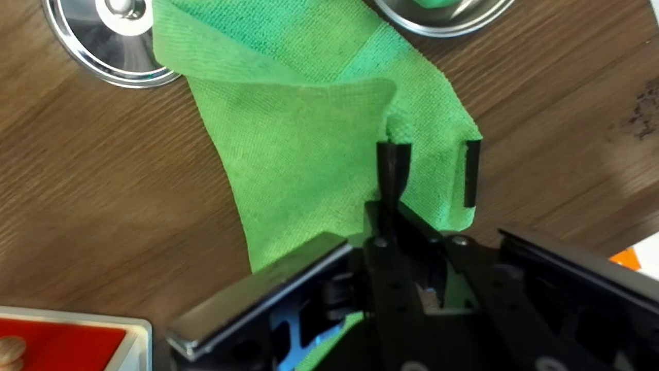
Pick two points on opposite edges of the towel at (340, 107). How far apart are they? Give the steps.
Real span ≈ 16.4 cm
Edge pixels: (209, 134), (451, 86)
Span in the image = sqrt((451 - 209)^2 + (134 - 86)^2) = 247 px
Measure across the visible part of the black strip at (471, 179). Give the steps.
Real span ≈ 5.0 cm
Edge pixels: (471, 207), (473, 141)
Span in the image = sqrt((473 - 471)^2 + (207 - 141)^2) = 66 px
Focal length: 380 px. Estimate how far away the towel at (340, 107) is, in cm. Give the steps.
Distance = focal length * real span / span in the image = 380 * 16.4 / 247 = 25.2 cm
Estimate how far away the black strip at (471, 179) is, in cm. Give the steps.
Distance = focal length * real span / span in the image = 380 * 5.0 / 66 = 28.8 cm
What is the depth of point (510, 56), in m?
0.251
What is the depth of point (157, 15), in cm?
21.3
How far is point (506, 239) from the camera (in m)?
0.124
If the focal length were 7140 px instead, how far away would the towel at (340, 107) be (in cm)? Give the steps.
Distance = focal length * real span / span in the image = 7140 * 16.4 / 247 = 474.1 cm
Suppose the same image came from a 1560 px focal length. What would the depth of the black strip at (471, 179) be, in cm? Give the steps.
Distance = focal length * real span / span in the image = 1560 * 5.0 / 66 = 118.2 cm
